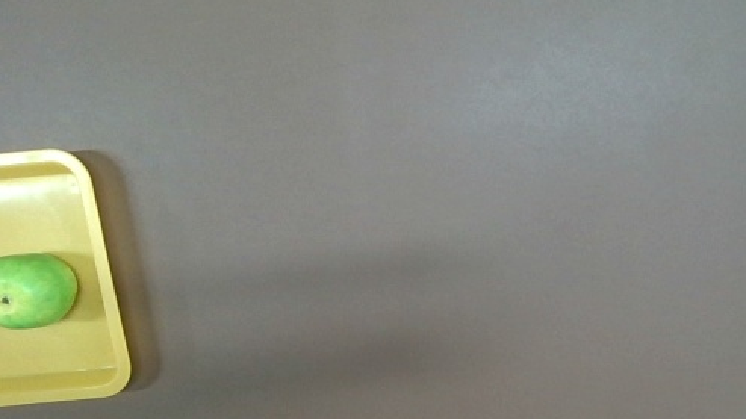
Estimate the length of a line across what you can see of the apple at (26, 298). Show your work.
Physical size ~ 7.2 cm
Opposite edges: (26, 254), (26, 327)
Apparent size = 327 - 254 = 73 px
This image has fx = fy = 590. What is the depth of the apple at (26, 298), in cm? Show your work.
Depth = focal length * physical size / apparent size = 590 * 7.2 / 73 = 58.2 cm
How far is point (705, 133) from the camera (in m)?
0.59
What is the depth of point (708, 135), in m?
0.59
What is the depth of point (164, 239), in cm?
62.0
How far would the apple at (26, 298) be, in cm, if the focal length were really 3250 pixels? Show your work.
Depth = focal length * physical size / apparent size = 3250 * 7.2 / 73 = 320.5 cm
